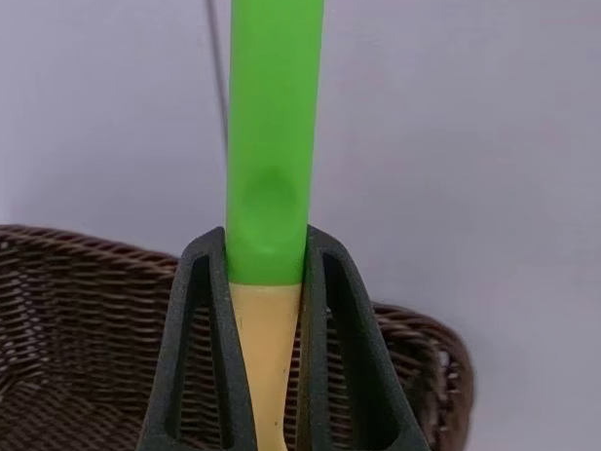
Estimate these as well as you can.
**Okay, the point at (390, 249) versus the point at (42, 186): which one's closer to the camera? Return JSON.**
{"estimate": "point at (390, 249)"}

**Which one is more distant from the lens: the point at (128, 6) or the point at (26, 350)? Return JSON.**
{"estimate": "point at (26, 350)"}

**I want the one farther from the camera, the point at (327, 193) or the point at (41, 294). Return JSON.**
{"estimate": "point at (41, 294)"}

**how far is it the point at (327, 193) to the point at (41, 294)
[millimetres] Return JSON.**
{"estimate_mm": 197}

